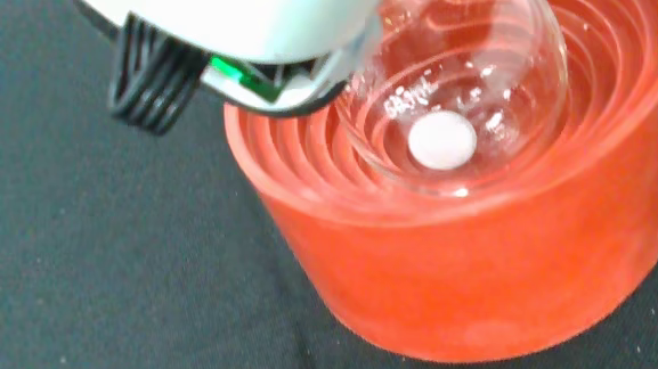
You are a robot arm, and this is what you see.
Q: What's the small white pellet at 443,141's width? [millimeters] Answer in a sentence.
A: A grasp on the small white pellet at 443,141 requires a jaw opening of about 14 millimeters.
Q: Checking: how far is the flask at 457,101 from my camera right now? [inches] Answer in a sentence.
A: The flask at 457,101 is at a depth of 5.7 inches.
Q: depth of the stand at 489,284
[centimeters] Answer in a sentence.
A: The stand at 489,284 has a depth from the camera of 13.2 centimeters.
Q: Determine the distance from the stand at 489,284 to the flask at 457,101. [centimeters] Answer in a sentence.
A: The flask at 457,101 lies at a distance from the stand at 489,284 of about 4.0 centimeters.
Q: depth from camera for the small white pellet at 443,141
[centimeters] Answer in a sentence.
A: From the viewpoint of this photo, the small white pellet at 443,141 is 14.4 centimeters away.
